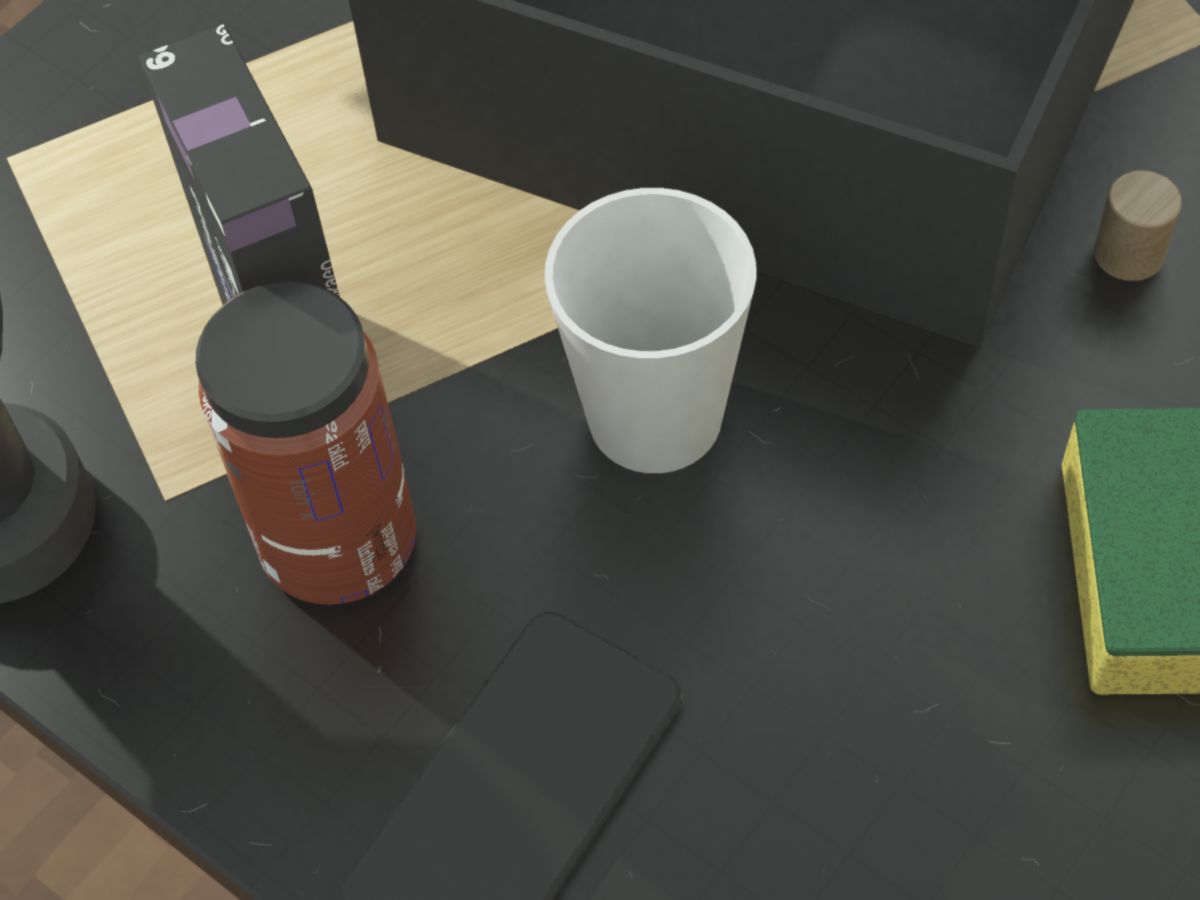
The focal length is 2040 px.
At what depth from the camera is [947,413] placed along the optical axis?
874 millimetres

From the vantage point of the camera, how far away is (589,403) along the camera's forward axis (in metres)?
0.832

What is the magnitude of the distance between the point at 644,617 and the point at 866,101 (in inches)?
11.41

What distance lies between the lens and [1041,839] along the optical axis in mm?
772

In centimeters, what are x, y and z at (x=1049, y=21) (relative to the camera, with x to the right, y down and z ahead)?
(21.7, -20.7, 98.5)

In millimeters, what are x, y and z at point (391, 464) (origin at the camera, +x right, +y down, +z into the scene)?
(-80, 6, 786)

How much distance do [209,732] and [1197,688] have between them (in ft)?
1.277

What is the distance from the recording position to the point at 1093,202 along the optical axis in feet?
3.054

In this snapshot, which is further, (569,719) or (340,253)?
(340,253)

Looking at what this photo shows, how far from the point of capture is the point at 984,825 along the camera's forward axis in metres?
0.776

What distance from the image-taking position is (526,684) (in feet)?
2.645

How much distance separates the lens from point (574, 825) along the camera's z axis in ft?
2.540

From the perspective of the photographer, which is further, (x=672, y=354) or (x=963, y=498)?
(x=963, y=498)

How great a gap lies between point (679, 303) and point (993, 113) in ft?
0.672

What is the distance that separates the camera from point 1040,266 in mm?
913

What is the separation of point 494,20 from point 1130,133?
0.309 m
